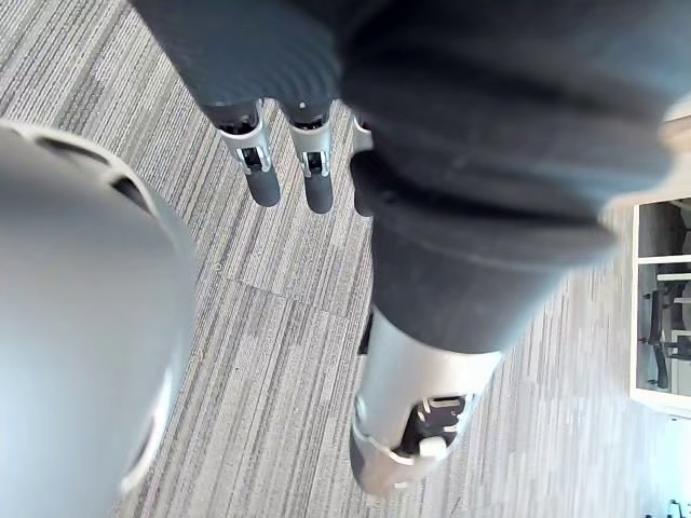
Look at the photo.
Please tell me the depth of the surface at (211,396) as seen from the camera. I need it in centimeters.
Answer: I'd say 53.9 cm.
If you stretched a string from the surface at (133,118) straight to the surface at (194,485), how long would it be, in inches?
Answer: Roughly 22.2 in.
